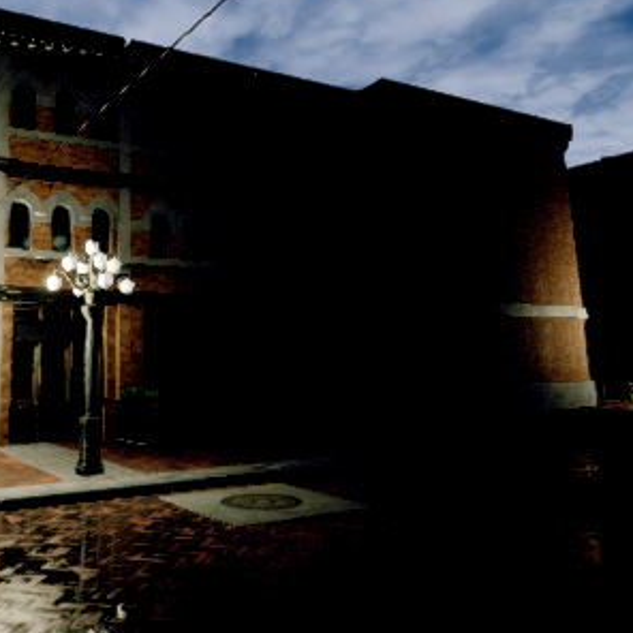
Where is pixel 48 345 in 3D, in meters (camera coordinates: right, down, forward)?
(-6.08, 0.67, 14.79)

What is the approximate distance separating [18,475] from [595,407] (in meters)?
21.0

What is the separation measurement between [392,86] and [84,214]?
1129 centimetres

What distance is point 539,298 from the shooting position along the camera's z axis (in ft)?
84.8

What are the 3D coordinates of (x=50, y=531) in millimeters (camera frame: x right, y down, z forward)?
(-2994, 2398, 7522)

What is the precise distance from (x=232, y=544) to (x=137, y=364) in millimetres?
9438

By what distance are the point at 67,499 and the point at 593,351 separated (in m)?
42.3

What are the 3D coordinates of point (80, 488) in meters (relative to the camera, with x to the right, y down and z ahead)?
(-3.26, 2.35, 9.24)

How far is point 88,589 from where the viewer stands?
5.67 m

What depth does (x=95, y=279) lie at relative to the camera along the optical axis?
34.5ft

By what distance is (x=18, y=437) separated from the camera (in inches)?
563

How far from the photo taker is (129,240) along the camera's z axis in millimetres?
15839

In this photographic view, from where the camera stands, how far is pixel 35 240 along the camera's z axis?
47.7 feet

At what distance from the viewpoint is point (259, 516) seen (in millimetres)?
8456

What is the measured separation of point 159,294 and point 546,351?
15063 mm

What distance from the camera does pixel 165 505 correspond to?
9.03m

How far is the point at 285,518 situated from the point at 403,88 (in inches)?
672

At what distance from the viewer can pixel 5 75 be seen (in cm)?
1412
